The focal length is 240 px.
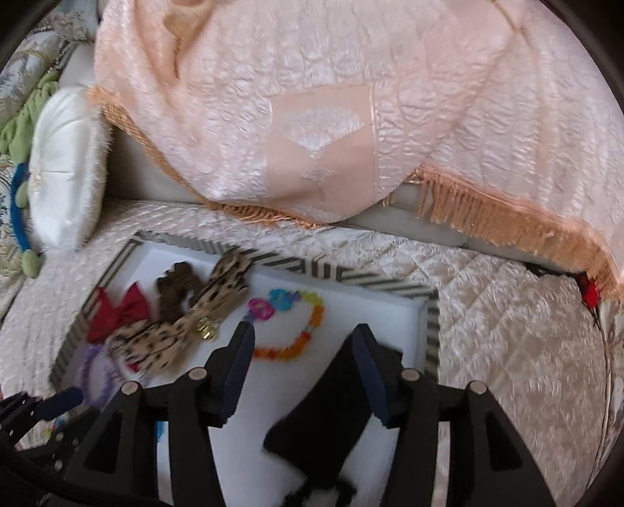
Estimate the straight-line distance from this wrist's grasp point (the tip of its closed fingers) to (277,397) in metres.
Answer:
0.068

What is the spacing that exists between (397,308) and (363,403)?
9.4 cm

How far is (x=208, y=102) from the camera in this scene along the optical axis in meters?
0.218

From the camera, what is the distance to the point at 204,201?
1.052 feet

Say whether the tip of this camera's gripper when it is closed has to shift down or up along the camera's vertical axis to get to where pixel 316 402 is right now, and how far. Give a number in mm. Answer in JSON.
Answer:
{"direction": "down", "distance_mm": 47}

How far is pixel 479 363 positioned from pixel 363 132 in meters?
0.215

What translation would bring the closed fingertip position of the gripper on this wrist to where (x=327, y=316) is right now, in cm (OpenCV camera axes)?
(2.0, 0.5, 6.6)

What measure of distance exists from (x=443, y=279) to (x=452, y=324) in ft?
0.161

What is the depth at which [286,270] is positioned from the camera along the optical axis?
8.24 inches

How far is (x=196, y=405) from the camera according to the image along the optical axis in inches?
2.37

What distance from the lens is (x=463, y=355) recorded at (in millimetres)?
158

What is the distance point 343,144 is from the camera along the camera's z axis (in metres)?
0.171

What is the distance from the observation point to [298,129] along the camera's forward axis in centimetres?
18.4

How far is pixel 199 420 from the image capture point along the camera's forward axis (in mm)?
55

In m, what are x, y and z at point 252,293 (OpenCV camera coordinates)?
(-0.045, 0.025, 0.215)

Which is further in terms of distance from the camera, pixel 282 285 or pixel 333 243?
pixel 333 243

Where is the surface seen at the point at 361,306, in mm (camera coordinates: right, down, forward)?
(51, 34, 197)

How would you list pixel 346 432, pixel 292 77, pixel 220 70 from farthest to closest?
1. pixel 220 70
2. pixel 292 77
3. pixel 346 432

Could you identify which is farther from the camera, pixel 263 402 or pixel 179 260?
pixel 179 260

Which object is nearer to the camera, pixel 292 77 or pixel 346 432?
pixel 346 432

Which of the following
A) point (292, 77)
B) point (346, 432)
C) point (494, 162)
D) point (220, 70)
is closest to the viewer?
point (346, 432)

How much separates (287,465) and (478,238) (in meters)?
0.279

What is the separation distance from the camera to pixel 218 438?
0.137 meters

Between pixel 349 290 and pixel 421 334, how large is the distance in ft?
0.233

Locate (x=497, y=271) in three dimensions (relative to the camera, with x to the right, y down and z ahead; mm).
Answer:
(225, 5, 206)

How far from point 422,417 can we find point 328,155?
0.185 metres

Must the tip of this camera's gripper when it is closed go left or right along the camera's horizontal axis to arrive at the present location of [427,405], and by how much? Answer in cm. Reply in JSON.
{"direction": "right", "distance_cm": 3.8}
